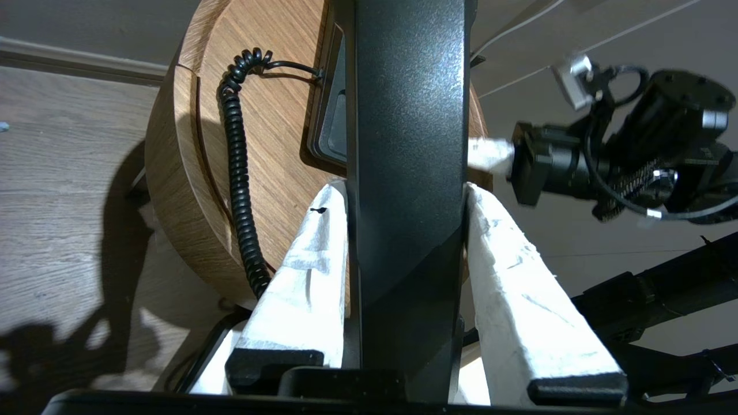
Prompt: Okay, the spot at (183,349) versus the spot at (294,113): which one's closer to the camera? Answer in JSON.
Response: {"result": "spot at (294,113)"}

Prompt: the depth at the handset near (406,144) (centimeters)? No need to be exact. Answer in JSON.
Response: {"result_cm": 9}

